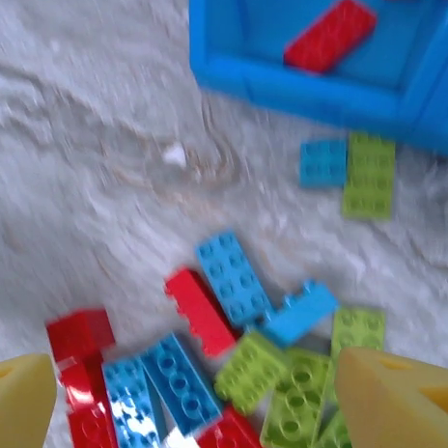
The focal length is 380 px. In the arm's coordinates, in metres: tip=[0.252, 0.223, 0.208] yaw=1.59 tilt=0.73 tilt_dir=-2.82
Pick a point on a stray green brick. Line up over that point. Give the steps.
Stray green brick: at (334, 442)
Where the gripper would land: (255, 338)
Offset right in the picture ~ 0.042 m
Offset up in the picture ~ -0.064 m
Picture right, in the arm's axes = (cos(yaw), sin(yaw)) = (cos(1.59), sin(1.59)) = (-0.019, 1.000)
Picture up, in the arm's axes = (-sin(yaw), cos(yaw)) = (-1.000, -0.019)
Move = offset right * picture right + offset up * picture up = 0.042 * (-0.019, 1.000) + (-0.064) * (-1.000, -0.019) = (0.063, 0.043) m
Goal = tip + move = (0.252, 0.223) + (0.063, 0.043) = (0.315, 0.266) m
Distance to move = sqrt(0.063**2 + 0.043**2) = 0.076 m
Lined up already (within 0.02 m)? 0.076 >= 0.02, so no
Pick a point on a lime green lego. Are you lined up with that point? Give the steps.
Lime green lego: at (257, 365)
Where the gripper would land: (255, 338)
Offset right in the picture ~ -0.001 m
Offset up in the picture ~ -0.016 m
Picture right, in the arm's axes = (cos(yaw), sin(yaw)) = (cos(1.59), sin(1.59)) = (-0.019, 1.000)
Picture up, in the arm's axes = (-sin(yaw), cos(yaw)) = (-1.000, -0.019)
Move = offset right * picture right + offset up * picture up = -0.001 * (-0.019, 1.000) + (-0.016) * (-1.000, -0.019) = (0.016, -0.001) m
Goal = tip + move = (0.252, 0.223) + (0.016, -0.001) = (0.268, 0.222) m
Distance to move = sqrt(0.016**2 + (-0.001)**2) = 0.016 m
Lined up (within 0.02 m)? 0.016 < 0.02, so yes
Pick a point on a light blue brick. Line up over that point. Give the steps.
Light blue brick: at (231, 275)
Where the gripper would land: (255, 338)
Offset right in the picture ~ -0.018 m
Offset up in the picture ~ 0.042 m
Picture right, in the arm's axes = (cos(yaw), sin(yaw)) = (cos(1.59), sin(1.59)) = (-0.019, 1.000)
Picture up, in the arm's axes = (-sin(yaw), cos(yaw)) = (-1.000, -0.019)
Move = offset right * picture right + offset up * picture up = -0.018 * (-0.019, 1.000) + 0.042 * (-1.000, -0.019) = (-0.042, -0.019) m
Goal = tip + move = (0.252, 0.223) + (-0.042, -0.019) = (0.210, 0.204) m
Distance to move = sqrt((-0.042)**2 + (-0.019)**2) = 0.046 m
Lined up already (within 0.02 m)? 0.046 >= 0.02, so no
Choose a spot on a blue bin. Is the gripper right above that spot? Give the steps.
Blue bin: at (398, 109)
Where the gripper would land: (255, 338)
Offset right in the picture ~ 0.095 m
Offset up in the picture ~ 0.132 m
Picture right, in the arm's axes = (cos(yaw), sin(yaw)) = (cos(1.59), sin(1.59)) = (-0.019, 1.000)
Picture up, in the arm's axes = (-sin(yaw), cos(yaw)) = (-1.000, -0.019)
Move = offset right * picture right + offset up * picture up = 0.095 * (-0.019, 1.000) + 0.132 * (-1.000, -0.019) = (-0.134, 0.092) m
Goal = tip + move = (0.252, 0.223) + (-0.134, 0.092) = (0.118, 0.315) m
Distance to move = sqrt((-0.134)**2 + 0.092**2) = 0.163 m
Lined up (within 0.02 m)? 0.163 >= 0.02, so no
